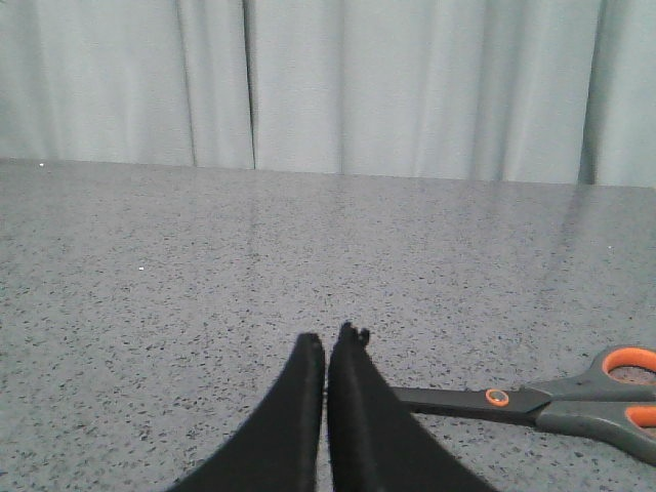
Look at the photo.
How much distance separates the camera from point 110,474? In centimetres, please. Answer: approx. 19.6 centimetres
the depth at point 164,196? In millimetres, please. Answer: approx. 499 millimetres
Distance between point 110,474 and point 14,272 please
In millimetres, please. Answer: approx. 205 millimetres
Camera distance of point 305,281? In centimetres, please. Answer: approx. 34.8 centimetres
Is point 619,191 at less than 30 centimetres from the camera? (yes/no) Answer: no
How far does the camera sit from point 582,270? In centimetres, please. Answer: approx. 38.8 centimetres
